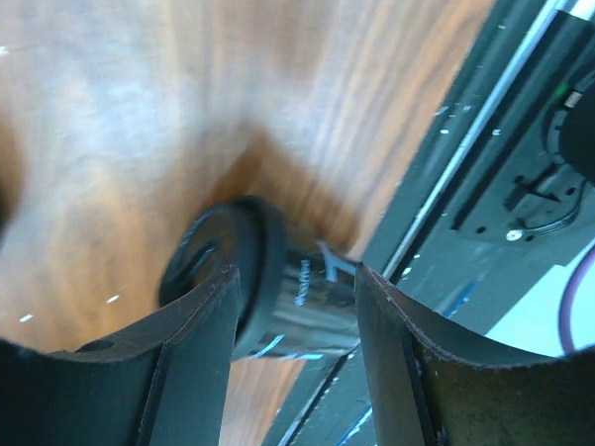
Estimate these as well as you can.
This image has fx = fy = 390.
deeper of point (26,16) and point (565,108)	point (565,108)
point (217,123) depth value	195 millimetres
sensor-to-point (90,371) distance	46 millimetres
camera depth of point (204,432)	99 millimetres
